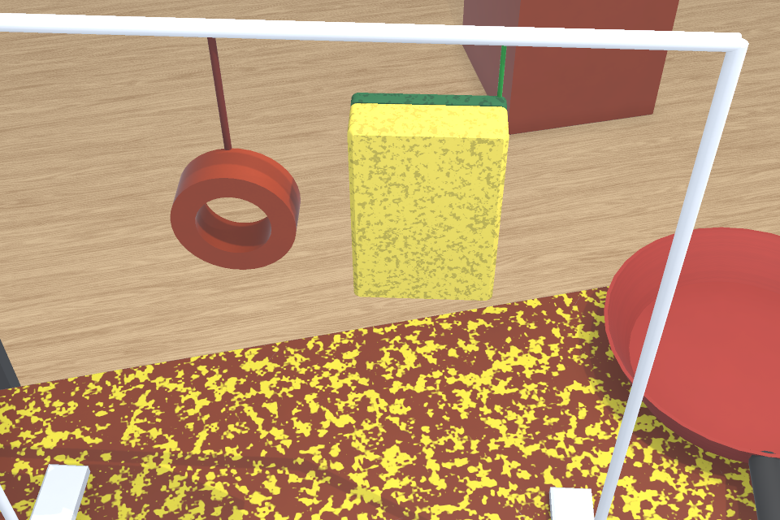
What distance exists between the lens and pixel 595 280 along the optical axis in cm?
205.3

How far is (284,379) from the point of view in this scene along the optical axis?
2.643 feet

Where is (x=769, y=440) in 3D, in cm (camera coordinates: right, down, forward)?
(29.3, 13.9, 75.6)

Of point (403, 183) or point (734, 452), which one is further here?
point (734, 452)

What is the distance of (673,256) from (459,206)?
10.9 centimetres

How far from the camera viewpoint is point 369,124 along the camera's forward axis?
0.369 meters

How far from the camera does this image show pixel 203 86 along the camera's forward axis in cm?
254.5

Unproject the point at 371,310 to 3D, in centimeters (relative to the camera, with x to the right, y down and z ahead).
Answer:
(-3.7, 10.3, 199.5)

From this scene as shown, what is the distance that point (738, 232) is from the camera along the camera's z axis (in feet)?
2.830

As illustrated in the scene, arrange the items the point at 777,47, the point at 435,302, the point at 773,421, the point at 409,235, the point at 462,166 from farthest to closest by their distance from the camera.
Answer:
the point at 777,47
the point at 435,302
the point at 773,421
the point at 409,235
the point at 462,166

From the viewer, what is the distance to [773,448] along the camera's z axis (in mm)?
752

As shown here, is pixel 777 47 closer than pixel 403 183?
No

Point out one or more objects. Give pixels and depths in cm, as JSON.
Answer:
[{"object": "sponge", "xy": [426, 193], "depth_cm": 38.7}]

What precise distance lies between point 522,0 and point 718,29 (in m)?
0.870

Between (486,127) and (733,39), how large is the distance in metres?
0.094

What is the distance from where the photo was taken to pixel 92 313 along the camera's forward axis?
78.45 inches

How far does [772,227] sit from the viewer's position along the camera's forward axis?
85.30 inches

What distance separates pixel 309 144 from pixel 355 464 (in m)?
1.693
